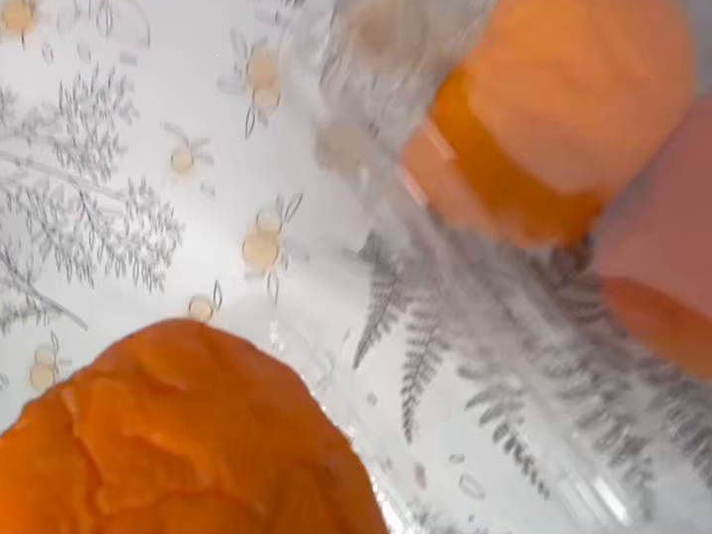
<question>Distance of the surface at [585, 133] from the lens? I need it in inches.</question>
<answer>7 inches</answer>
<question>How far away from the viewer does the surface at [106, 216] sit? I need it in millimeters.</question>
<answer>235 millimeters</answer>
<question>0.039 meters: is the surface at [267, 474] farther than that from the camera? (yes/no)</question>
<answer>Yes</answer>
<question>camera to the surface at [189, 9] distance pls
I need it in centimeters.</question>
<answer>24 centimeters</answer>
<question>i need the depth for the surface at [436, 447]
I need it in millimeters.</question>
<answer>235 millimeters</answer>
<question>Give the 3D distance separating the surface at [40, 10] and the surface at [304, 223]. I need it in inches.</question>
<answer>5 inches</answer>
